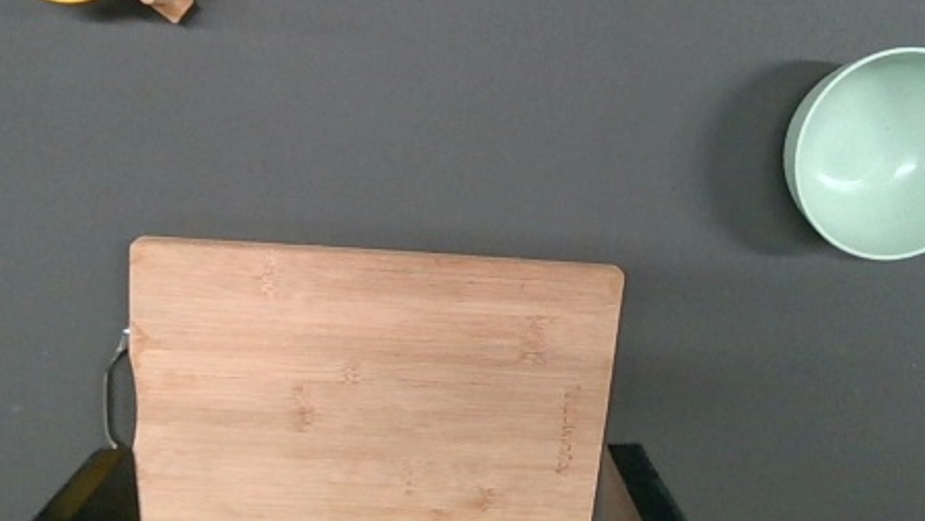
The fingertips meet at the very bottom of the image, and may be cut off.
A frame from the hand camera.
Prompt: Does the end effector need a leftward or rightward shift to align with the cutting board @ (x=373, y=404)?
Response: Looks like left.

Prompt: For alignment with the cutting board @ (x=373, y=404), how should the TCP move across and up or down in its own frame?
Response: You'd move 2.5 centimeters left and 11.5 centimeters down.

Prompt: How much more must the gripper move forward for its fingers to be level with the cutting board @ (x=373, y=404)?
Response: Roughly 37.7 centimeters.

